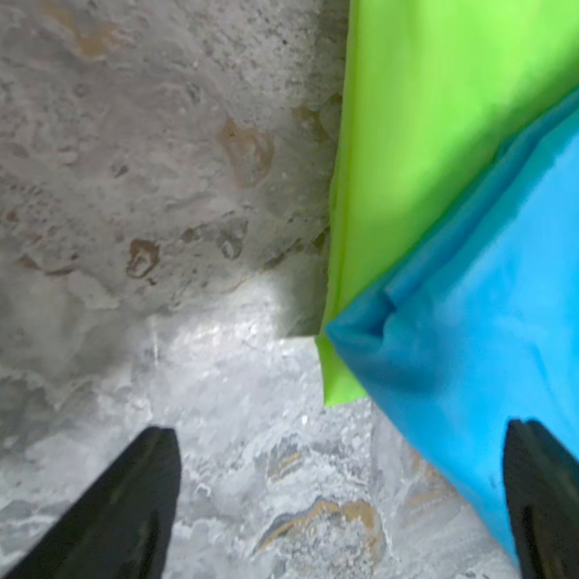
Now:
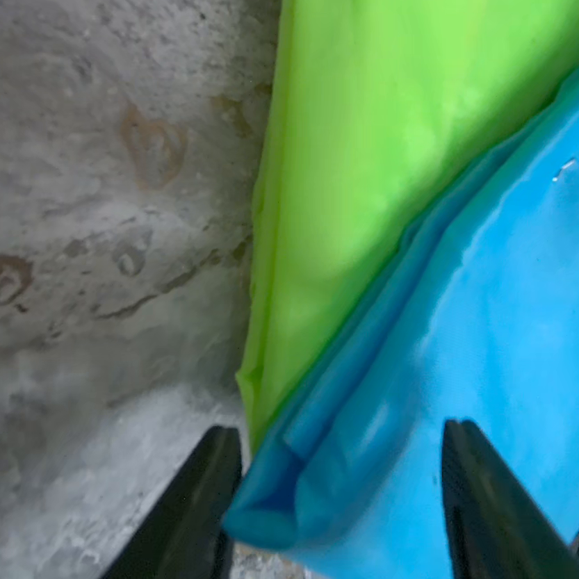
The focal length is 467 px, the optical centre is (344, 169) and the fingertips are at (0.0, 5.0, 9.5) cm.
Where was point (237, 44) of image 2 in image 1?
[313, 63]
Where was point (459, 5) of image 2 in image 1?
[510, 13]
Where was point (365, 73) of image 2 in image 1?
[422, 81]
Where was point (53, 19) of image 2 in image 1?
[172, 55]
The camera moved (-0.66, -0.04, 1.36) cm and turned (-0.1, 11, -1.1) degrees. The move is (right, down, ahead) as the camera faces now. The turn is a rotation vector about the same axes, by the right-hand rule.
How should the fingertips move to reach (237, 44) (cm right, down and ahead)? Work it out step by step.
Match in image 1: (313, 63)
Lens distortion: small
Without the rotation = (313, 63) rotated by (0.1, -11, 1.1) degrees = (223, 57)
Shift in x = 223 − 237 = -14 px
Pixels from centre = 223 − 344 = -121 px
Depth = (focal length × move right − pixels from centre × move ahead) ÷ shift = (467 × (-0.66) − (-121) × 1.36) ÷ (-14) = (-308.22 − (-164.56)) ÷ (-14) = -143.66 ÷ (-14) = 10.3 cm
Right of the camera ≈ -2.3 cm
Down from the camera ≈ -2.5 cm
From the fingertips = (right, down, depth) − fingertips = (-2.3, -2.5, 10.3) − (0.0, 5.0, 9.5) = (-2.3, -7.5, 0.8) cm
Would closing now pinch that exact spot? no
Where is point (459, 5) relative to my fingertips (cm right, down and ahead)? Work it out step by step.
Match in image 1: (510, 13)
Lens distortion: small
Without the rotation = (510, 13) rotated by (0.1, -11, 1.1) degrees = (417, 22)
Shift in x = 417 − 459 = -42 px
Pixels from centre = 417 − 344 = 73 px
Depth = (focal length × move right − pixels from centre × move ahead) ÷ shift = (467 × (-0.66) − 73 × 1.36) ÷ (-42) = (-308.22 − 99.28) ÷ (-42) = -407.5 ÷ (-42) = 9.7 cm
Right of the camera ≈ 2.4 cm
Down from the camera ≈ -3.2 cm
From the fingertips = (right, down, depth) − fingertips = (2.4, -3.2, 9.7) − (0.0, 5.0, 9.5) = (2.4, -8.2, 0.2) cm
Would closing now pinch that exact spot? no
